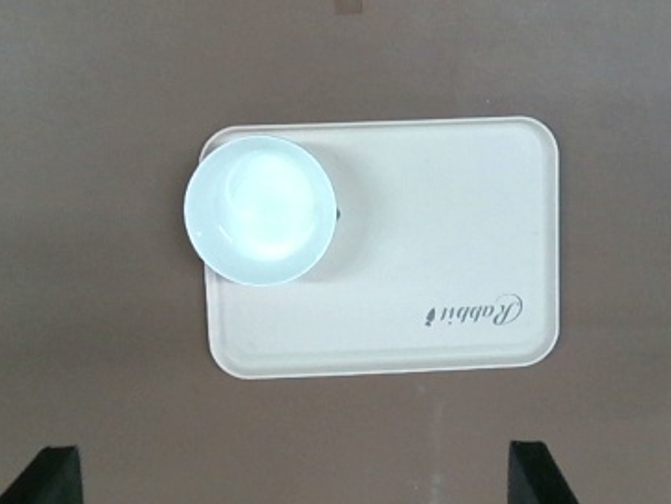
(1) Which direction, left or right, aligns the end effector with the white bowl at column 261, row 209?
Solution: left
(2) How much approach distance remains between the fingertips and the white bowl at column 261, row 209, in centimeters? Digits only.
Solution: 43.5
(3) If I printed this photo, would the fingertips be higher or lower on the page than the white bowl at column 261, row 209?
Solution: lower
